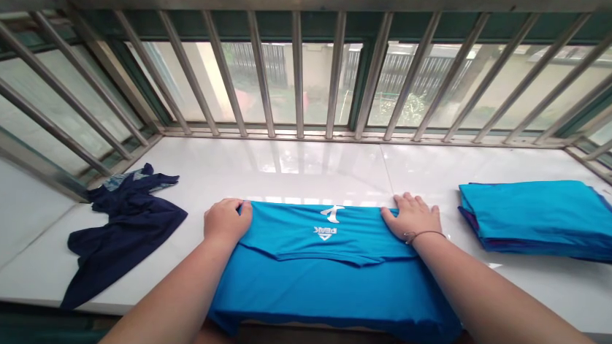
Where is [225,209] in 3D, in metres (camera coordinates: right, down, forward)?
(-0.167, 0.105, 0.466)

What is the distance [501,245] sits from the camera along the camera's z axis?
0.42 m

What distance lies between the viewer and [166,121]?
2.939 feet

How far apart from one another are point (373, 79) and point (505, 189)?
0.50m

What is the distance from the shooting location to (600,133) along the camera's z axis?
0.76 metres

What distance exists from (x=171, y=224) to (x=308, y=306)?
37.3 centimetres

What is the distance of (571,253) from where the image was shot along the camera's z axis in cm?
40.2

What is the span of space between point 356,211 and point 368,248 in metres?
0.12

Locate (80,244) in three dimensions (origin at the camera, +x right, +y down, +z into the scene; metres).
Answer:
(-0.470, 0.201, 0.451)

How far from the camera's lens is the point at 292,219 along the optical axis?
20.27 inches

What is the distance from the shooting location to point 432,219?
18.66 inches

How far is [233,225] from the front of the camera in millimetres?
445

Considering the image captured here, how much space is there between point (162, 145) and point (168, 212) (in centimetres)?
47.6

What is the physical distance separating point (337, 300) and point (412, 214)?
277 millimetres

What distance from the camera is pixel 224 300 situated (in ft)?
1.19

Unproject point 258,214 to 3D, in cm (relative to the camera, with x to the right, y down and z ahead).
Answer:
(-11.0, 13.5, 51.9)

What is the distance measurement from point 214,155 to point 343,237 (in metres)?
0.65

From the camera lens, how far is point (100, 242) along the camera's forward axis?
1.485ft
